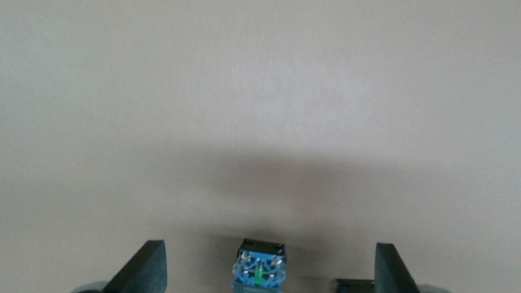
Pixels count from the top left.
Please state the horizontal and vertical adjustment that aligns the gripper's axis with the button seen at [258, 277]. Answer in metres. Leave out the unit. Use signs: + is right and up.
[-0.016, -0.060]
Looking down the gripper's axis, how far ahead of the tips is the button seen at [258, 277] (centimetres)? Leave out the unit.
8.1
